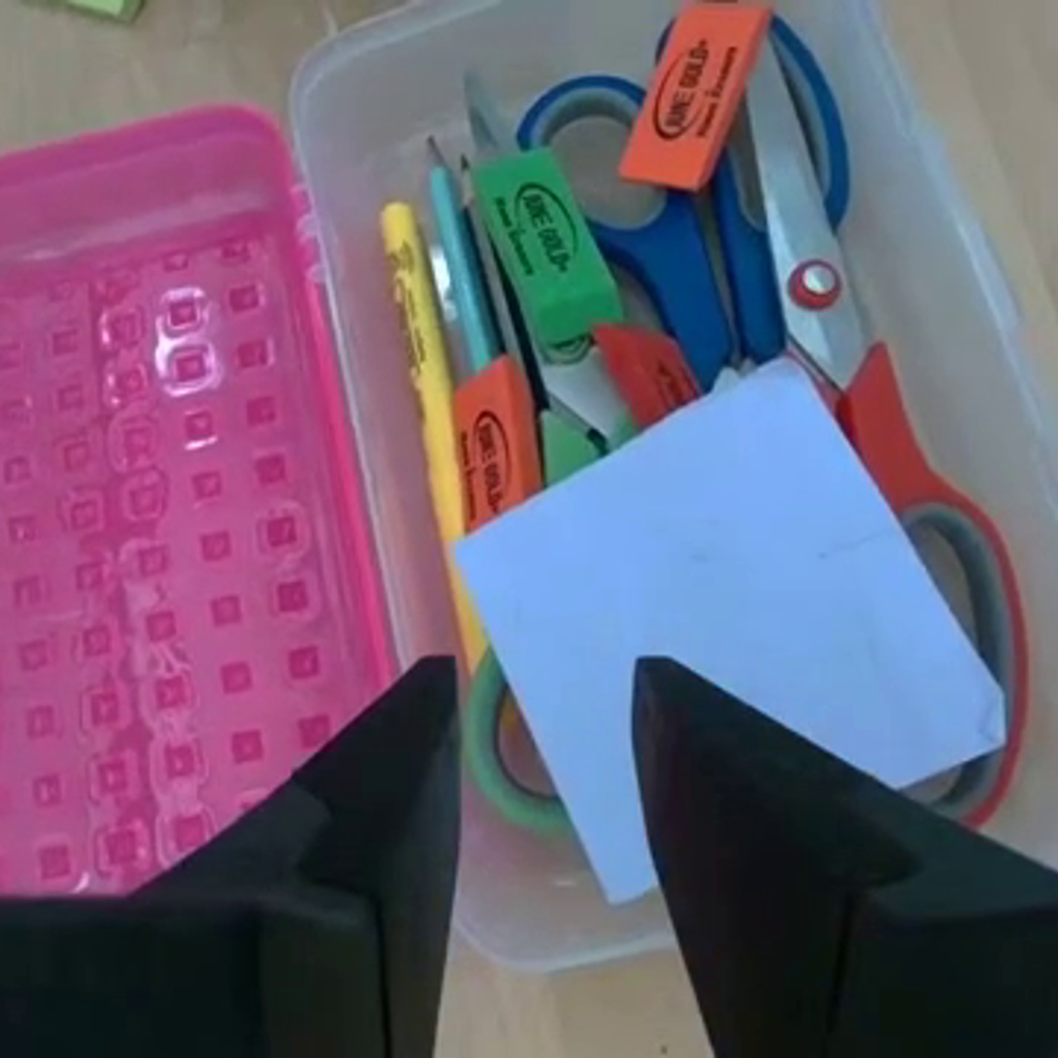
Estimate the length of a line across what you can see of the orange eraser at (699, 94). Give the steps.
True size: about 2.1 cm
Endpoints: (654, 77), (737, 108)
Size in pixels = sqrt((737 - 654)^2 + (108 - 77)^2) = 89 px
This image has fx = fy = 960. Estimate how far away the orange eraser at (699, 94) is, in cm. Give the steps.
Distance = focal length * true size / size in pixels = 960 * 2.1 / 89 = 22.7 cm
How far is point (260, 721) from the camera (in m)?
0.231
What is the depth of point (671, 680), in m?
0.098
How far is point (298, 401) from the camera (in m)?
0.248
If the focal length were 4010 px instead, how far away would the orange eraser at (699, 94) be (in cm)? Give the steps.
Distance = focal length * true size / size in pixels = 4010 * 2.1 / 89 = 94.6 cm
